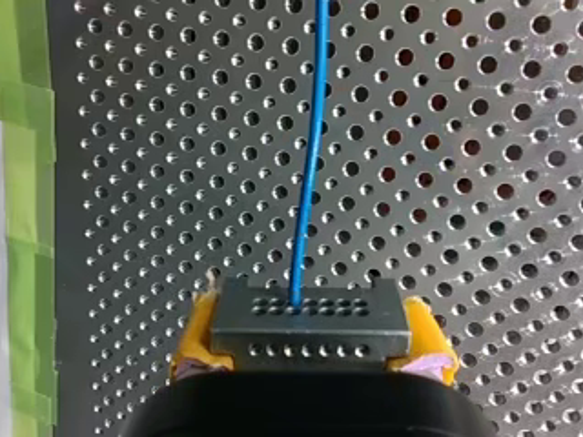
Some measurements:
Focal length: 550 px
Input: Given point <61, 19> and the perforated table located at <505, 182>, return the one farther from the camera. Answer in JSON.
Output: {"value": "point <61, 19>"}
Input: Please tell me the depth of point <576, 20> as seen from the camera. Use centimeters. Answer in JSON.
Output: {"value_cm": 25.1}
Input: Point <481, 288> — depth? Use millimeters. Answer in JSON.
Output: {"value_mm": 299}
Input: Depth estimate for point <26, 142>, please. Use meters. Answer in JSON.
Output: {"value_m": 0.366}
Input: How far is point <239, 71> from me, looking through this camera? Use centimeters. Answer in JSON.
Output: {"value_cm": 30.7}
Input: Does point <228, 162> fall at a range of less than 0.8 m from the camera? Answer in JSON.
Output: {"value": true}
